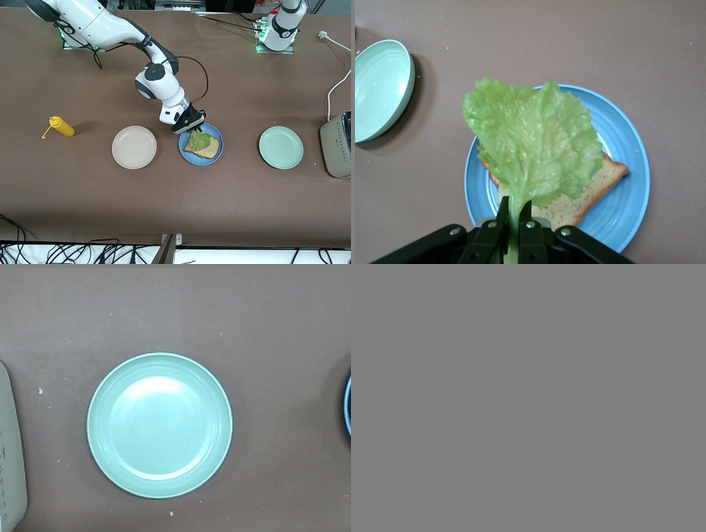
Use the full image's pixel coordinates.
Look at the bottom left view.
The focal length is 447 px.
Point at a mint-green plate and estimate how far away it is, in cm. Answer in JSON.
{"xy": [160, 425], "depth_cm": 62.4}
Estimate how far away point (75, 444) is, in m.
0.629
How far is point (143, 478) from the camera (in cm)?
62.7
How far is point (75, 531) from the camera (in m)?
0.639
